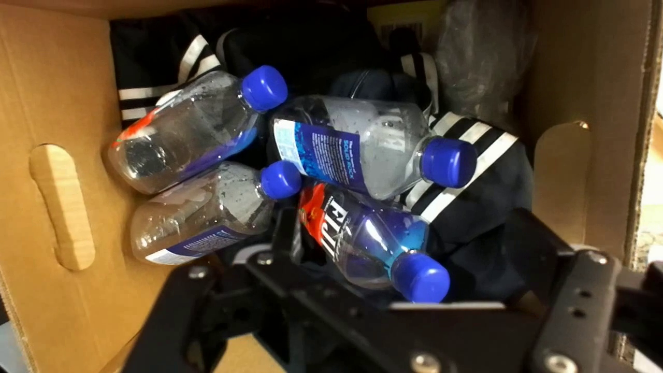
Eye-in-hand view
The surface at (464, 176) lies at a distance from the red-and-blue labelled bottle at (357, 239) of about 8.5 cm.
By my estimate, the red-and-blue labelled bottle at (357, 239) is 27.0 cm from the camera.
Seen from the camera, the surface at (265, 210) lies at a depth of 33.4 cm.
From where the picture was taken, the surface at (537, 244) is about 13.6 cm away.
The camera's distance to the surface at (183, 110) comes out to 29.7 cm.
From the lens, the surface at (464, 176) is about 23.6 cm away.
